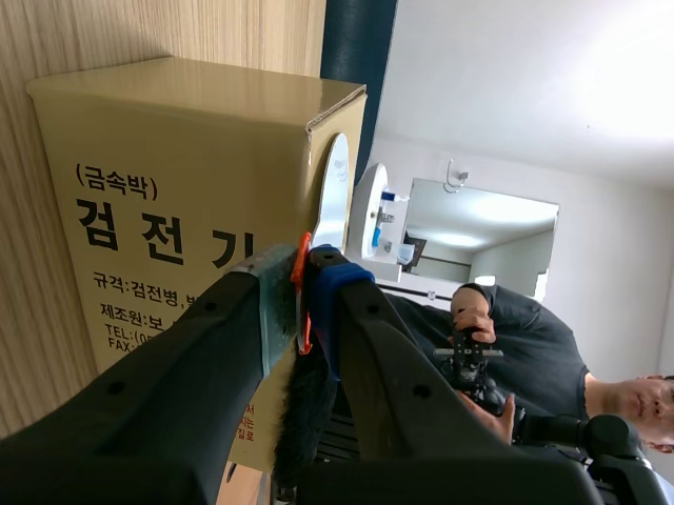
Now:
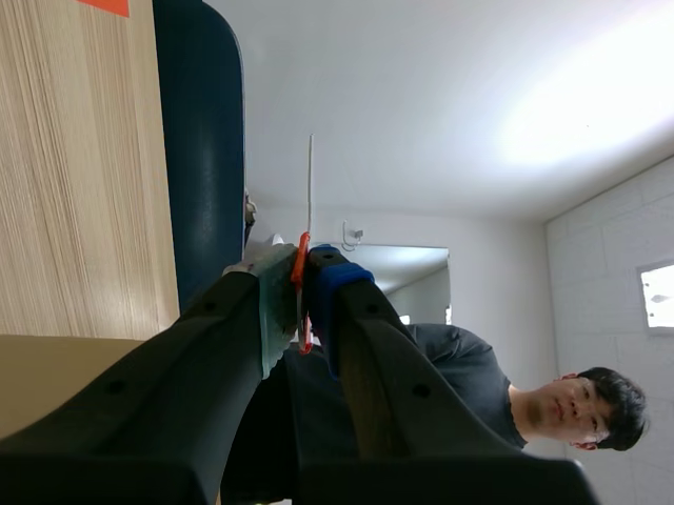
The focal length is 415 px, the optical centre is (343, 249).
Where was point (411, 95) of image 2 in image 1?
[560, 18]
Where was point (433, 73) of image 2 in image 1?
out of view
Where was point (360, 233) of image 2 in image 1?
[465, 175]
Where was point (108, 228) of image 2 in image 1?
[281, 53]
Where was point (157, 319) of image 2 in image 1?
hidden
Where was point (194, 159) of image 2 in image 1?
[348, 23]
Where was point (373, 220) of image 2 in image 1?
[481, 165]
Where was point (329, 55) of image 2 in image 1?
out of view
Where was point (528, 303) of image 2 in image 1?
[638, 280]
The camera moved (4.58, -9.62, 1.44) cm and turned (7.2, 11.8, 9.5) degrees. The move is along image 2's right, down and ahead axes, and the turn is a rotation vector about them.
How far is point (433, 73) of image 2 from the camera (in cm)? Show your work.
Same point in image 1: out of view, so can't triangulate
Depth by eye: about 144.0 cm
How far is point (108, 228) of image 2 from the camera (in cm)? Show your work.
Same point in image 1: (281, 53)
Lens distortion: small
Without the rotation = (281, 53) rotated by (-7.2, -11.8, -9.5) degrees = (167, 124)
Shift in y = 124 - 228 = -104 px
Pixels from centre = 124 - 249 = -125 px
Depth = (focal length * move down - pixels from centre * move ahead) / shift = (415 * (-9.62) - (-125) * 1.44) / (-104) = (-3992.3 - (-180)) / (-104) = -3812.3 / (-104) = 36.7 cm
